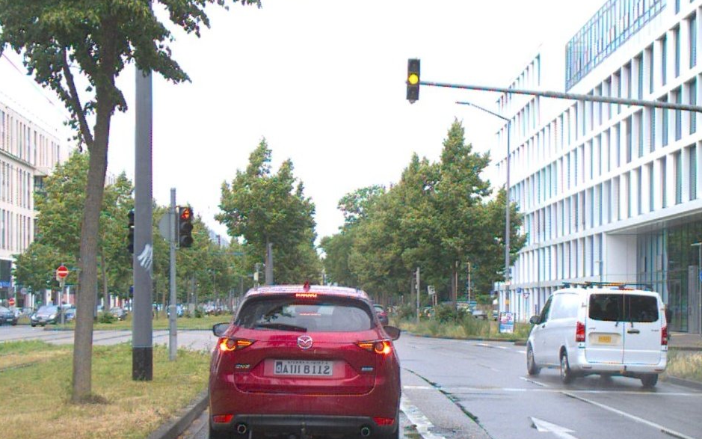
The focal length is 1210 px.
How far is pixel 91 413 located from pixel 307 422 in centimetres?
438

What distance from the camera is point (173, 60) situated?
17132mm

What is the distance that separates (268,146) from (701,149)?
24560mm

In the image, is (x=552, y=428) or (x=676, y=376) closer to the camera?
(x=552, y=428)

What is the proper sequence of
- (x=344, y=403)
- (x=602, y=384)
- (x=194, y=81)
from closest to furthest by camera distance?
(x=344, y=403)
(x=194, y=81)
(x=602, y=384)

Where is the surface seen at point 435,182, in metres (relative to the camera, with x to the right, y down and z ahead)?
(4.88, -2.03, 70.39)

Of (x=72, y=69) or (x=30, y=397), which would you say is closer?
(x=72, y=69)

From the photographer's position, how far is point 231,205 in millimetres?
69626

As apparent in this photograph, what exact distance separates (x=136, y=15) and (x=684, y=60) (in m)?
58.8

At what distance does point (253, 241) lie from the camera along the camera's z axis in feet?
233

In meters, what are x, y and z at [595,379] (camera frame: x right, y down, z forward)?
(4.52, 2.81, 22.22)

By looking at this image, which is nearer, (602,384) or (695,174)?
(602,384)

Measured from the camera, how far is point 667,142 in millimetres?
70303

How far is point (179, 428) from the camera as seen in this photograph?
524 inches

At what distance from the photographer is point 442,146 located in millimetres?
71010

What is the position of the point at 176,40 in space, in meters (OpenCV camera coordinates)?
(-2.54, -2.47, 17.72)

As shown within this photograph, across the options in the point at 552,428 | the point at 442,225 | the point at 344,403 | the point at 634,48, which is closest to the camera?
the point at 344,403

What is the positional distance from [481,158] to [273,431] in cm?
5972

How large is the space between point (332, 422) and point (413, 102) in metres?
15.0

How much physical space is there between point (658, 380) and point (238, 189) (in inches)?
1894

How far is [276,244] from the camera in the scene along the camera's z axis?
239ft

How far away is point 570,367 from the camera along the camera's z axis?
78.3ft

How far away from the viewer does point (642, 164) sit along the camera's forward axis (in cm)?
7577
